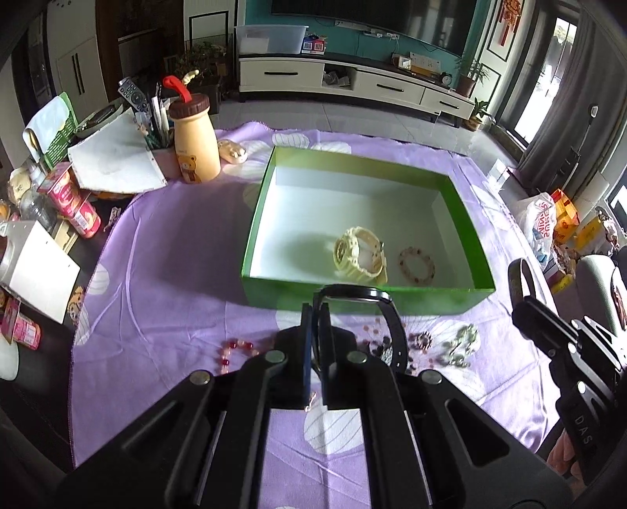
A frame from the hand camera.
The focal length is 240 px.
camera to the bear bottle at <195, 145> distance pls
Estimated at 307 mm.
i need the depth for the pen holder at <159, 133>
I'd estimate 321 mm.
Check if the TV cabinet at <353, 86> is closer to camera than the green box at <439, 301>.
no
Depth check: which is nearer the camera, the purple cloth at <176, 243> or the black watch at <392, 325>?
Going with the black watch.
